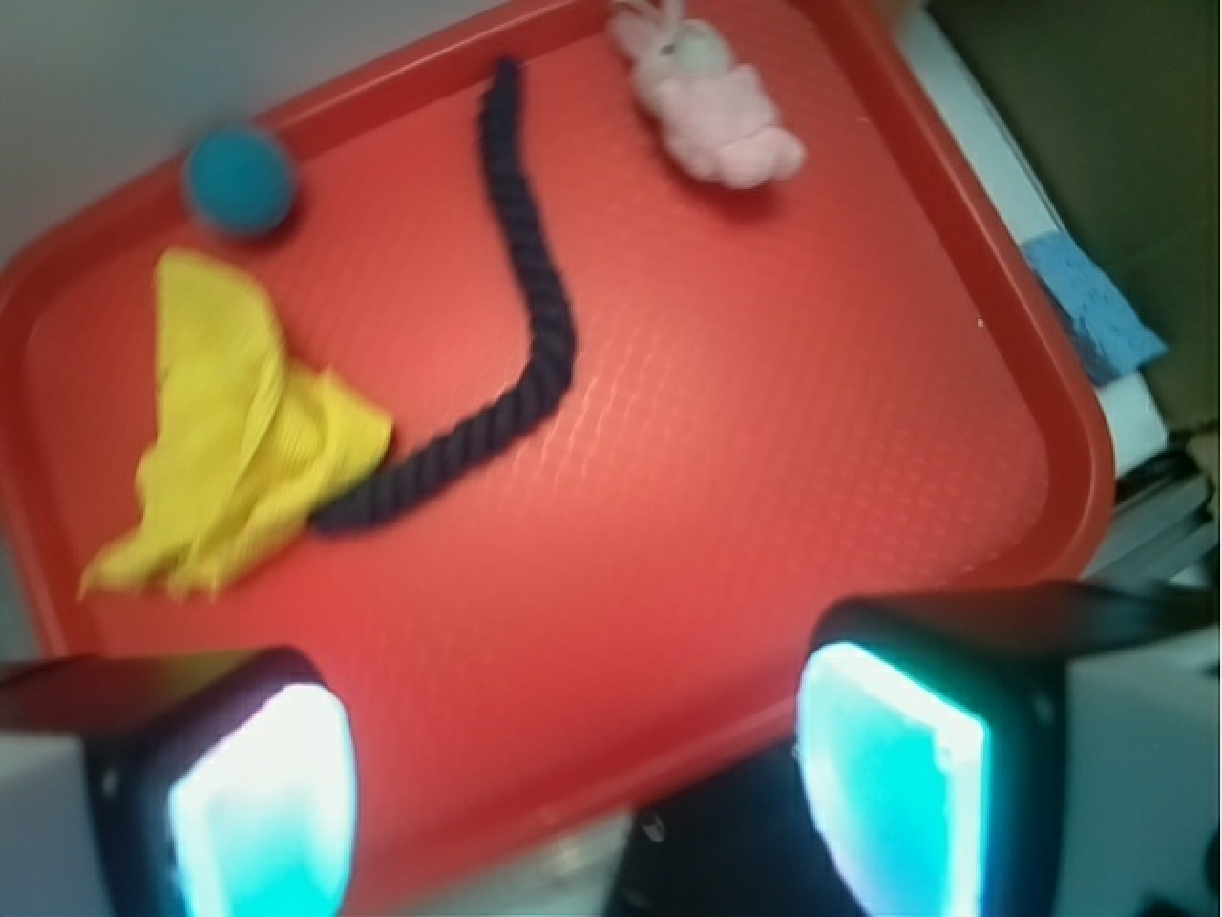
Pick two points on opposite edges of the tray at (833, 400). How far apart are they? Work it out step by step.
Real size ≈ 30.4 cm
Edge pixels: (347, 76), (696, 774)
Size in the image = √((696 − 347)² + (774 − 76)²) = 780 px
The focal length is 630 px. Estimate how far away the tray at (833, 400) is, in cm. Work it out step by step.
Depth = focal length × real size ÷ size in the image = 630 × 30.4 ÷ 780 = 24.6 cm
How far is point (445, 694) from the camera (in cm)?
23.7
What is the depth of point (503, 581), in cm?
24.0
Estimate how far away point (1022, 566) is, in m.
0.23
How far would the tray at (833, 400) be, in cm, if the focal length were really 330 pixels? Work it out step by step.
Depth = focal length × real size ÷ size in the image = 330 × 30.4 ÷ 780 = 12.9 cm
